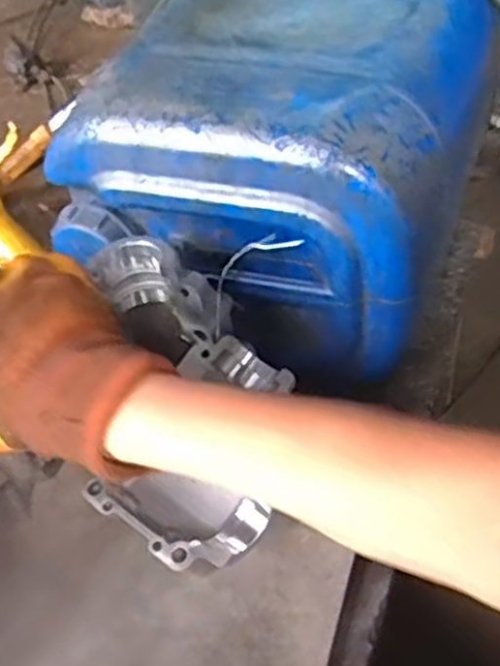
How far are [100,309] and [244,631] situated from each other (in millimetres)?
229

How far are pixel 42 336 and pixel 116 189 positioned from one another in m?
0.184

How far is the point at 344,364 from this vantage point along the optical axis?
598 millimetres

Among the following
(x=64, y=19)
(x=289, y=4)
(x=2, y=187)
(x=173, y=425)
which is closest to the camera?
(x=173, y=425)

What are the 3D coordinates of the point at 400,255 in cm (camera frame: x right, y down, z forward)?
(10.1, -5.2, 50.7)

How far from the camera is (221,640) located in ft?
1.570

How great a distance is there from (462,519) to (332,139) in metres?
0.265

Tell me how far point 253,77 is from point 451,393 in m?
0.799

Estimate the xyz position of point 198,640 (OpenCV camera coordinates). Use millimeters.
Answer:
(-34, 199, 479)

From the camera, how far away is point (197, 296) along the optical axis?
1.746ft

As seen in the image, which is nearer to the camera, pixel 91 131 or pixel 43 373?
pixel 43 373

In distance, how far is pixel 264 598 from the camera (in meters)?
0.497

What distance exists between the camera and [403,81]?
531 mm

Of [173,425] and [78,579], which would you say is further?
[78,579]

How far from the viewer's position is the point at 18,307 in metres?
0.396

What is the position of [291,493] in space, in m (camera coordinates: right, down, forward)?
(0.020, 0.077, 0.359)

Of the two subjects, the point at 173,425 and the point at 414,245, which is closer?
the point at 173,425

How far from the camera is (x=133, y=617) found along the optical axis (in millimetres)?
491

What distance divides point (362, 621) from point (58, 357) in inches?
10.41

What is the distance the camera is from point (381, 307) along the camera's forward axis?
0.544 m

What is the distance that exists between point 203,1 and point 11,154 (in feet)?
0.923

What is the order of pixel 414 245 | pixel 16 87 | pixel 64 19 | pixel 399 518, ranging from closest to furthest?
pixel 399 518, pixel 414 245, pixel 16 87, pixel 64 19

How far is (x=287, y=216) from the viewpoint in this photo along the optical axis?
1.673 feet
